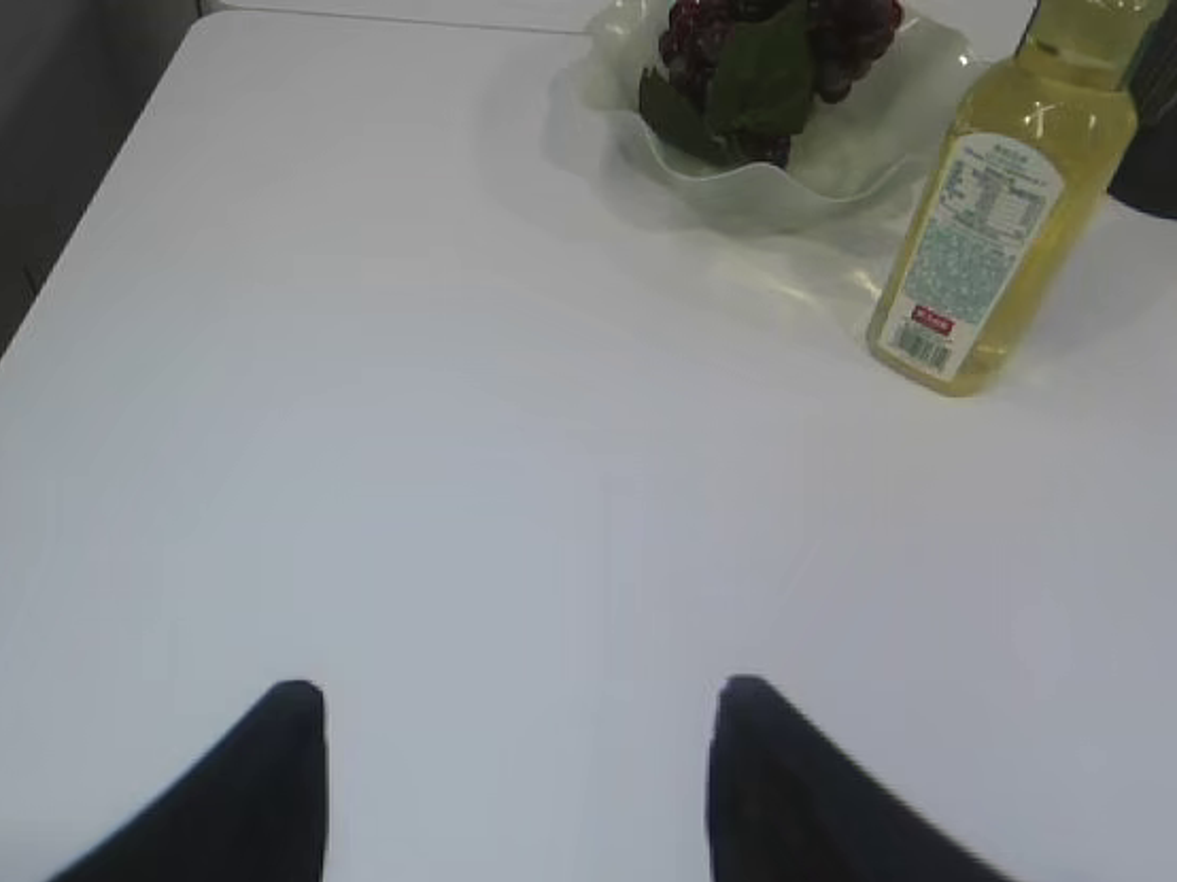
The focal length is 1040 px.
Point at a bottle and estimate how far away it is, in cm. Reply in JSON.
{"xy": [1037, 139], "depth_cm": 38.2}
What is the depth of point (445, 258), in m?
0.53
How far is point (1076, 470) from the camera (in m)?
0.45
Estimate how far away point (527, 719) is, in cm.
37.7
